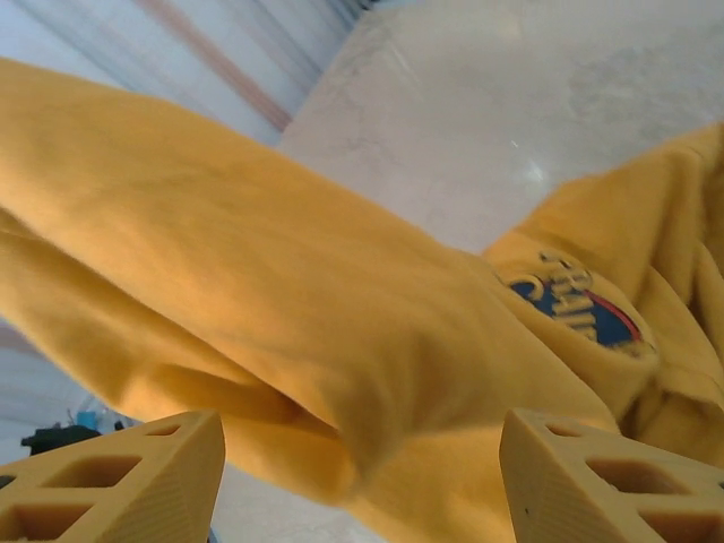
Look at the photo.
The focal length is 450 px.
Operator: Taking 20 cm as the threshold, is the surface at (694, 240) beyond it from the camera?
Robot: yes
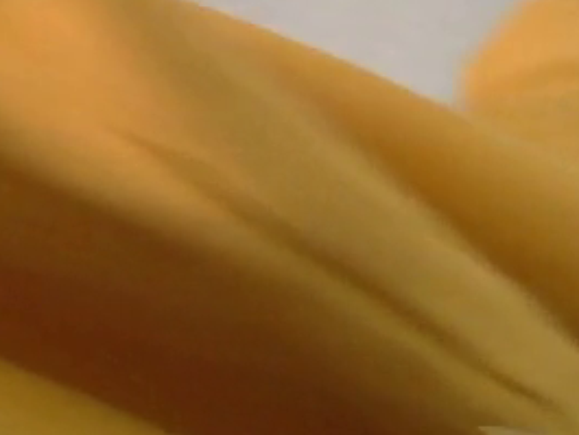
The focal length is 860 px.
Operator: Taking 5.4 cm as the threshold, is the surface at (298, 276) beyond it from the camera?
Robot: yes
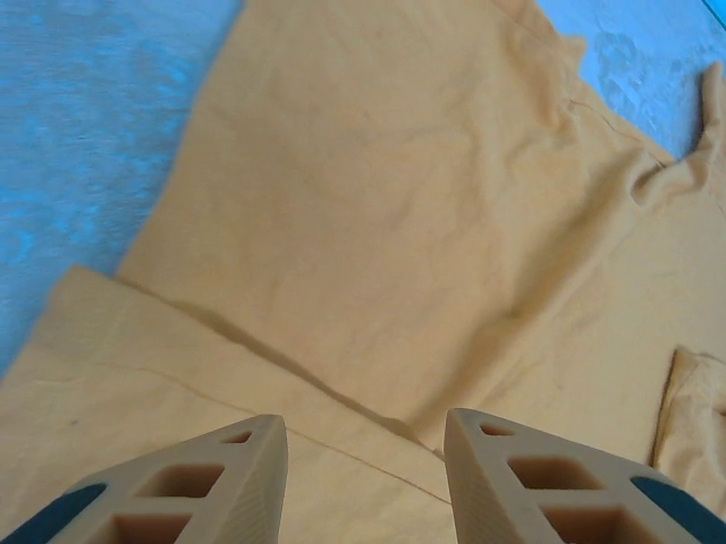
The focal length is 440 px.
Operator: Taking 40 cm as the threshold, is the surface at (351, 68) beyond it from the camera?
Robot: no
